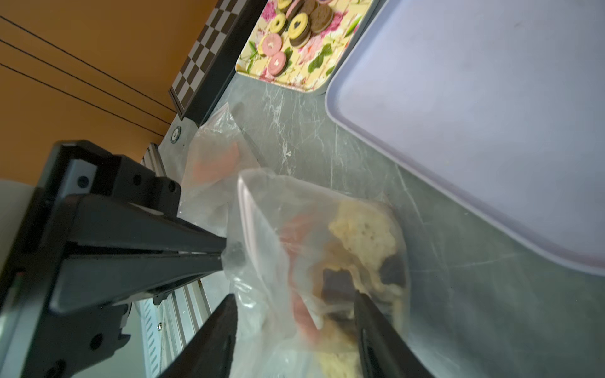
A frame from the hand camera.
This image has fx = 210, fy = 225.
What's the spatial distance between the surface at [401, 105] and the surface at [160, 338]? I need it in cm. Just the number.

40.4

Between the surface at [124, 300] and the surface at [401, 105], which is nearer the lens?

surface at [124, 300]

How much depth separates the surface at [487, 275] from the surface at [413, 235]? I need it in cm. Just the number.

2.8

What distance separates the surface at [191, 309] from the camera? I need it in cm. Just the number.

27.7

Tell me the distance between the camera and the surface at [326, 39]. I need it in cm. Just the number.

25.3

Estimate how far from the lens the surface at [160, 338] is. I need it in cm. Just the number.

29.9

